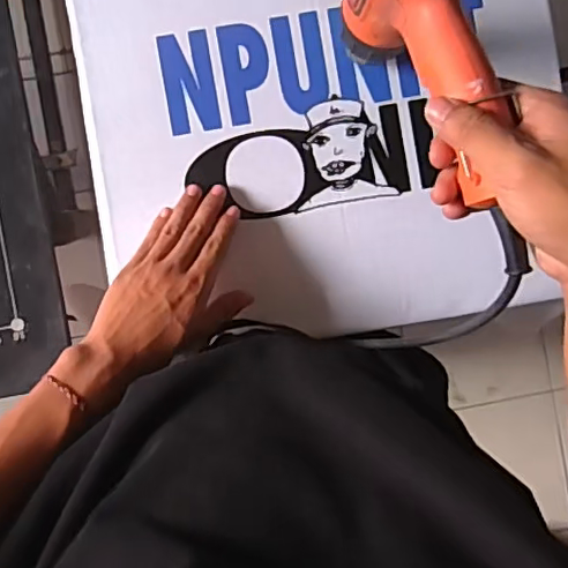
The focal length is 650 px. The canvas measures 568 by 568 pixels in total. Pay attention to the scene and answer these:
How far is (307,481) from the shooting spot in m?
0.333

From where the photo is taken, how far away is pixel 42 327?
53.4 cm

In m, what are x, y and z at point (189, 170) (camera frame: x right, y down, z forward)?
(-0.079, -0.096, 0.534)

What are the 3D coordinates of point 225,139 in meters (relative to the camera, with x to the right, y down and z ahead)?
(-0.049, -0.122, 0.532)

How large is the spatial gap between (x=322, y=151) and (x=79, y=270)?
294 mm

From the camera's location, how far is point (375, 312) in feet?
1.874

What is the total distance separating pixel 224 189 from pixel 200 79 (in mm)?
97

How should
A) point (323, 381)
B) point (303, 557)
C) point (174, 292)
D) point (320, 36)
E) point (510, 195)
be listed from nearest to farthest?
point (303, 557) < point (510, 195) < point (323, 381) < point (174, 292) < point (320, 36)

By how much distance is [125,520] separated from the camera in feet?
1.057

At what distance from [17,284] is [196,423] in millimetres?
244

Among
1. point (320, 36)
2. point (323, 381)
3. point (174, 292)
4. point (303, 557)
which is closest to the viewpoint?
point (303, 557)

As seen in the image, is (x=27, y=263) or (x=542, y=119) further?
(x=27, y=263)

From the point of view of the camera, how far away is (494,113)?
340 mm

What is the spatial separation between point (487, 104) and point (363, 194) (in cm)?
21.9

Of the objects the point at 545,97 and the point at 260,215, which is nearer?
the point at 545,97

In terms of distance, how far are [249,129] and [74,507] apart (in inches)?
12.55

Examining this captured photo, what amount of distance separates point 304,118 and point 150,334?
0.736 ft

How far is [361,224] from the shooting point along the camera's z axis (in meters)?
0.564

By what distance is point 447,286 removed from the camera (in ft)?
1.857

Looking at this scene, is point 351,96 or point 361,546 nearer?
point 361,546

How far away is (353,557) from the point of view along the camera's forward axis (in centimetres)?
28.9

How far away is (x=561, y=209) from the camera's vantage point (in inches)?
12.34

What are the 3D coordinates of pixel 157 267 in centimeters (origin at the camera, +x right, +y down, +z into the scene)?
(-9.8, -1.3, 49.5)
